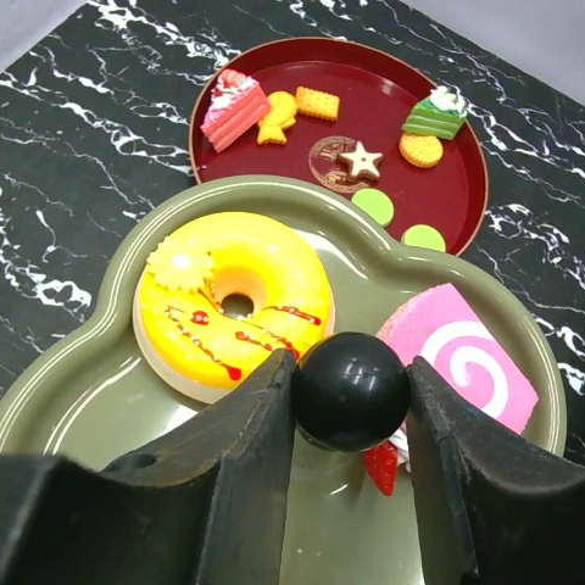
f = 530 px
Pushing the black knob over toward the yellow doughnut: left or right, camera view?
Left
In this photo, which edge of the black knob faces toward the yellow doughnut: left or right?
Left
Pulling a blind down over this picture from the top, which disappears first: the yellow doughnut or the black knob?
The yellow doughnut
